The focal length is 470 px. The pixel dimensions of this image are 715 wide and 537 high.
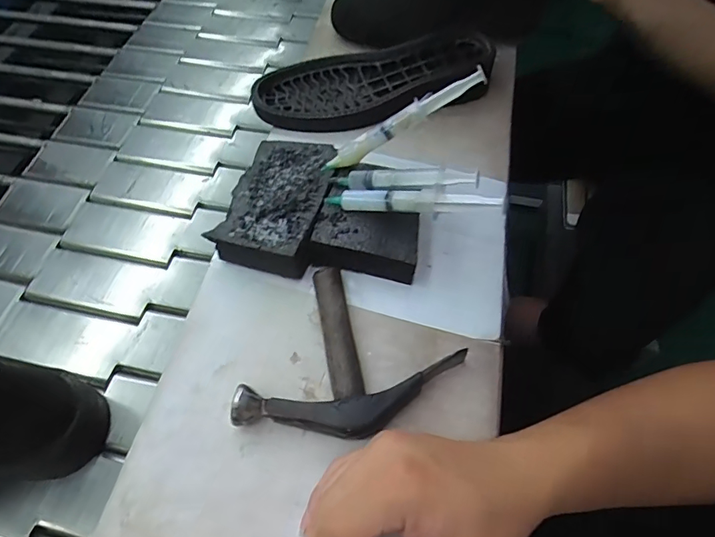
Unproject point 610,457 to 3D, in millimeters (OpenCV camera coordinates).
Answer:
(154, 115, 286)

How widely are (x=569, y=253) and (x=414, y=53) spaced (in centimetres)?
43.9

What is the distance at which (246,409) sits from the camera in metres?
0.32

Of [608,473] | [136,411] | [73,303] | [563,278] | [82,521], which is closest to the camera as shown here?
[608,473]

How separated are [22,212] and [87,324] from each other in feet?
0.61

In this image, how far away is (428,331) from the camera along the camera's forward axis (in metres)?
0.37

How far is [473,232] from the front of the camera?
41.7 cm

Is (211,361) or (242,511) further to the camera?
(211,361)

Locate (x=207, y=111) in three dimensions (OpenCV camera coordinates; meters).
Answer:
(-0.193, -0.201, 0.600)

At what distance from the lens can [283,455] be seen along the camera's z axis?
1.060 ft

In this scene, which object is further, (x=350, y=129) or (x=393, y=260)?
(x=350, y=129)

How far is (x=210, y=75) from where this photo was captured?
64.5 cm

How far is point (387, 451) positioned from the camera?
254mm

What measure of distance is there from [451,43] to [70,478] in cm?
55.4

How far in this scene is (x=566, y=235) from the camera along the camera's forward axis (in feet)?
2.54

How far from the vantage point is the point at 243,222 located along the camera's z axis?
391mm

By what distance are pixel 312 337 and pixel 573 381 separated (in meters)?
0.60

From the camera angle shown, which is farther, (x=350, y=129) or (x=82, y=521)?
(x=350, y=129)

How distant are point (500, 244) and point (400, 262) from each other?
102 mm

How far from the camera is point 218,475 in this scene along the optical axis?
1.035 feet

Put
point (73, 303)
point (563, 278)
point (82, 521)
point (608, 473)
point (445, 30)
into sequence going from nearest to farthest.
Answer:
point (608, 473)
point (82, 521)
point (73, 303)
point (445, 30)
point (563, 278)

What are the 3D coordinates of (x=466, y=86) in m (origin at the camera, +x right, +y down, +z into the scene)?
(0.088, -0.147, 0.379)

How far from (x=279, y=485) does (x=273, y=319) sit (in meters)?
0.12
